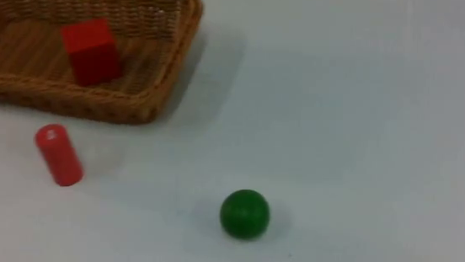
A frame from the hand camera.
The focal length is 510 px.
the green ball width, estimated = 4.3 cm
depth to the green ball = 43.4 cm
